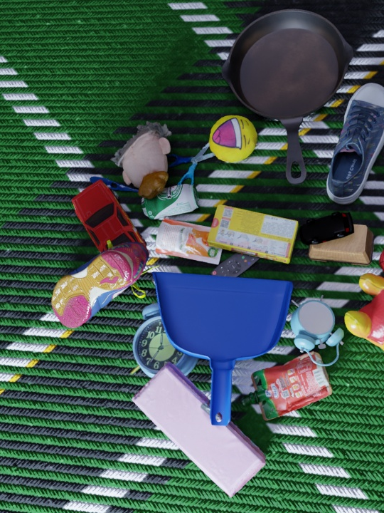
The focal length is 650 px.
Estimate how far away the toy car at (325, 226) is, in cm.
109.2
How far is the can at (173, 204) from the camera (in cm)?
121.5
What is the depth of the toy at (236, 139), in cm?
123.1
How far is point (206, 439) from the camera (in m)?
1.058
